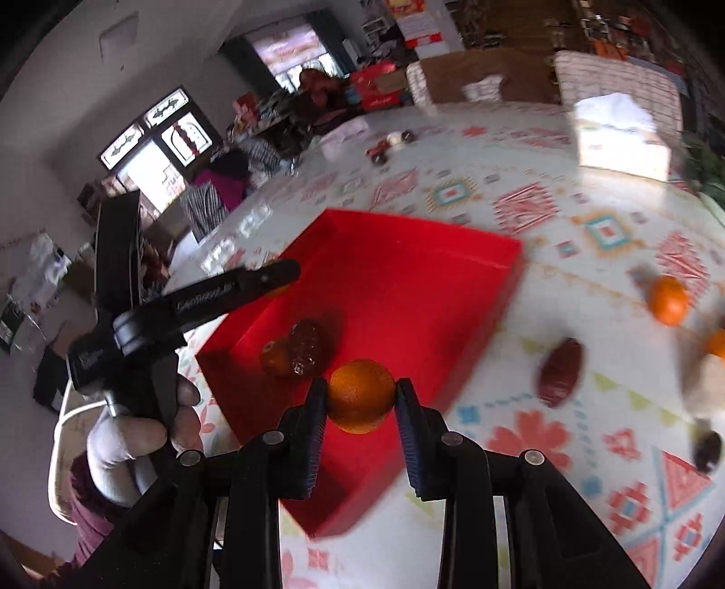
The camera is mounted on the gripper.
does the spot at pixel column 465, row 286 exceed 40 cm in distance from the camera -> nope
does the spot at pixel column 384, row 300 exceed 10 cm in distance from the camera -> yep
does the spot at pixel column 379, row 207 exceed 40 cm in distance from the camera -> nope
